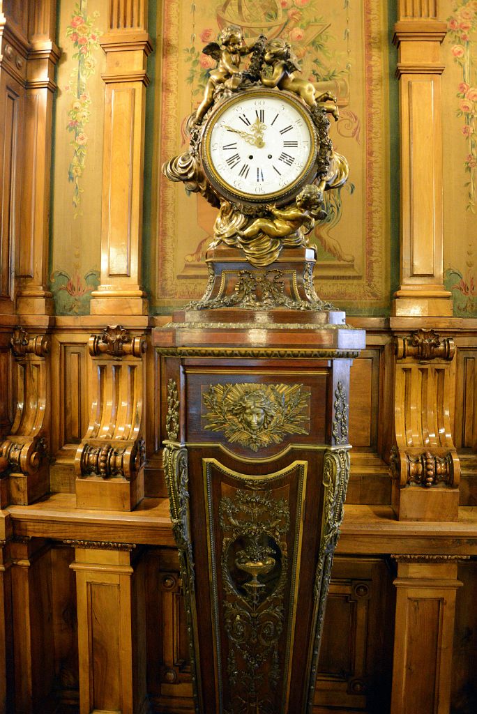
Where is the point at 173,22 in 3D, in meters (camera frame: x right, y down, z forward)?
(-0.28, -1.47, 2.25)

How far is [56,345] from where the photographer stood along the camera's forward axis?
229 centimetres

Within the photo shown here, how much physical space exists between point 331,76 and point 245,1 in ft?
1.66

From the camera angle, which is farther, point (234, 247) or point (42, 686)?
point (42, 686)

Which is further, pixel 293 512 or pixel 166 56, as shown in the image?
pixel 166 56

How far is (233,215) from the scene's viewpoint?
1639mm

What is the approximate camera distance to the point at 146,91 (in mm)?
2234

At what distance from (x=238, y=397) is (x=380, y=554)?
102 cm

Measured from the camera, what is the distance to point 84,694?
2.06 m

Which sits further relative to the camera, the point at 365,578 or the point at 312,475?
the point at 365,578

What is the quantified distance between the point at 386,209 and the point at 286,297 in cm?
91

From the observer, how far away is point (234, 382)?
4.87ft

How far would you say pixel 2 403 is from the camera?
7.19 ft

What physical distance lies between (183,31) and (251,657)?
97.0 inches

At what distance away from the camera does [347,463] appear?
1.50m

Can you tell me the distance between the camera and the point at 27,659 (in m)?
2.14

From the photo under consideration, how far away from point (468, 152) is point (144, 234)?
1.42 m

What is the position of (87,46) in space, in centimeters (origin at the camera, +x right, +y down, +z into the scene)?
(-67, -139, 229)

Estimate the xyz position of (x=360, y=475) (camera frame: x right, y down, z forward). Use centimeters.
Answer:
(51, 49, 214)

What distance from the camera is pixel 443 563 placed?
1938 millimetres

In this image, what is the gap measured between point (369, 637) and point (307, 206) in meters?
1.79
